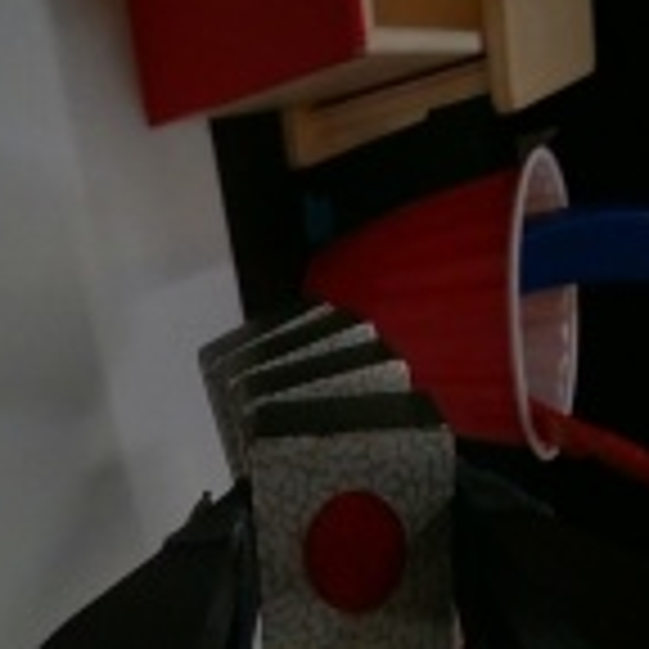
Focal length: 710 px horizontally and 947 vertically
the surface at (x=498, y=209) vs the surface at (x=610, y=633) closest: the surface at (x=610, y=633)
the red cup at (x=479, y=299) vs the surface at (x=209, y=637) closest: the surface at (x=209, y=637)
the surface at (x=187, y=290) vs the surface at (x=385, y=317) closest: the surface at (x=187, y=290)
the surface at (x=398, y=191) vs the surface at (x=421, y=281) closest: the surface at (x=421, y=281)
